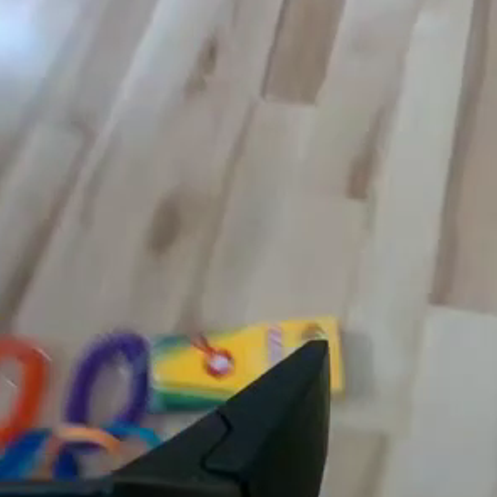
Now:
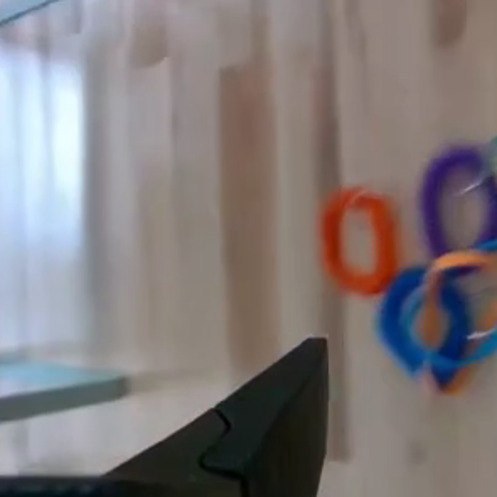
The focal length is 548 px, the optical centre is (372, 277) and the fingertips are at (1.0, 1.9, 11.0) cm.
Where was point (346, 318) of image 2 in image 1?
out of view
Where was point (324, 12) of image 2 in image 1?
[67, 181]
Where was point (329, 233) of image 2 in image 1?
out of view
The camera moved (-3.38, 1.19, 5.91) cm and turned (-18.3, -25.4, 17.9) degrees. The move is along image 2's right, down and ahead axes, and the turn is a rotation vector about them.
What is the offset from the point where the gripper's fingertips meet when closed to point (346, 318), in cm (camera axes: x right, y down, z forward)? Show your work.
Match in image 1: out of view, so can't triangulate
Estimated depth ≈ 29.1 cm
Right of the camera = (x - centre x) · depth / focal length = (346 - 372) · 29.1 / 548 = -1.4 cm
Down from the camera = (y - centre y) · depth / focal length = (318 - 277) · 29.1 / 548 = 2.2 cm
From the fingertips = (right, down, depth) - fingertips = (-1.4, 2.2, 29.1) - (1.0, 1.9, 11.0) = (-2.4, 0.3, 18.1) cm
Between the fingers? no
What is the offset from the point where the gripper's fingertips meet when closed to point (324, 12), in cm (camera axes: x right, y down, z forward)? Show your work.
Match in image 1: (67, 181)
Lens distortion: small
Without the rotation = (67, 181) rotated by (18.3, 25.4, -17.9) degrees = (283, 73)
Parallax in y = 73 - 12 = 61 px
Pixels from centre = 73 - 277 = -204 px
Depth = (focal length · move down - pixels from centre · move ahead) / parallax = (548 · 1.19 - (-204) · 5.91) / 61 = (652.12 - (-1205.64)) / 61 = 1857.76 / 61 = 30.5 cm
Right of the camera ≈ -2.7 cm
Down from the camera ≈ -14.9 cm
From the fingertips = (right, down, depth) - fingertips = (-2.7, -14.9, 30.5) - (1.0, 1.9, 11.0) = (-3.7, -16.8, 19.5) cm
Between the fingers? no
